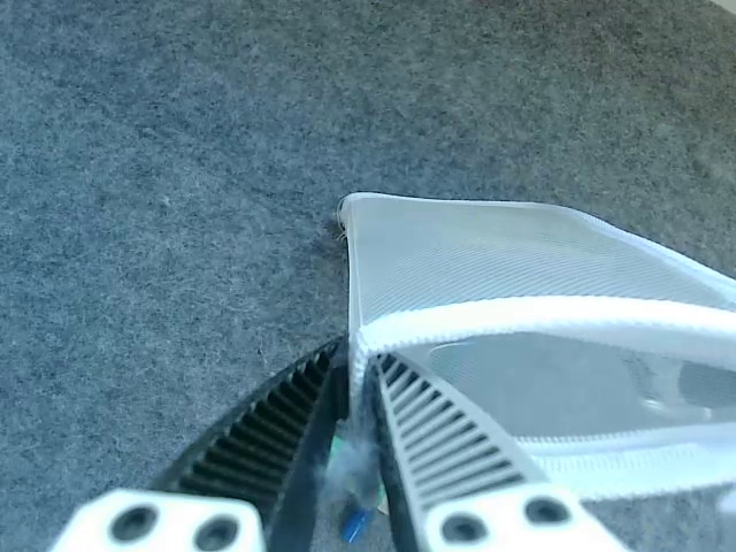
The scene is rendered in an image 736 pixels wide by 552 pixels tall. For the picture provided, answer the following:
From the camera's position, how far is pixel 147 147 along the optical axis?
0.309 meters

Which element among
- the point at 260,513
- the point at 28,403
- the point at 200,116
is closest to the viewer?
the point at 260,513

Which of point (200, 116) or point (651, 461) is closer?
point (651, 461)

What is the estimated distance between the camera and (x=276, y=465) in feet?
0.295

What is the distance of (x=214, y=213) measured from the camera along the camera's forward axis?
0.306 m

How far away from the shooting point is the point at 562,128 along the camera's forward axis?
34.9 cm

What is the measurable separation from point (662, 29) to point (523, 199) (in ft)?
0.585

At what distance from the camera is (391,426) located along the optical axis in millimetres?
98

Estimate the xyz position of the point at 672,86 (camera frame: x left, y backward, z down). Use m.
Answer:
(-0.217, -0.368, -0.134)

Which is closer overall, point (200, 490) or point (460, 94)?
point (200, 490)

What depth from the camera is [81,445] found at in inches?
10.68

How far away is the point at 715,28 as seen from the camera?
38.3 centimetres

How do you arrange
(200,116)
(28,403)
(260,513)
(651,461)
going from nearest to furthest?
1. (260,513)
2. (651,461)
3. (28,403)
4. (200,116)

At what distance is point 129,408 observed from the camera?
0.278m

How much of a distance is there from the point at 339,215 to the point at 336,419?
0.203 meters

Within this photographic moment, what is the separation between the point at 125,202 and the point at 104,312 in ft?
0.209

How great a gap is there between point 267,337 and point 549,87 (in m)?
0.250

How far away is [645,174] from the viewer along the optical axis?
0.350m

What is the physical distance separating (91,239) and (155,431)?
0.113 metres

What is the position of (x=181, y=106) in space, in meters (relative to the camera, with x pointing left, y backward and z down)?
(0.112, -0.317, -0.103)

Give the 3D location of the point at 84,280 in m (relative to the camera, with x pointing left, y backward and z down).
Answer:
(0.155, -0.288, 0.002)

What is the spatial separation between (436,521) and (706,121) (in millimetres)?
400
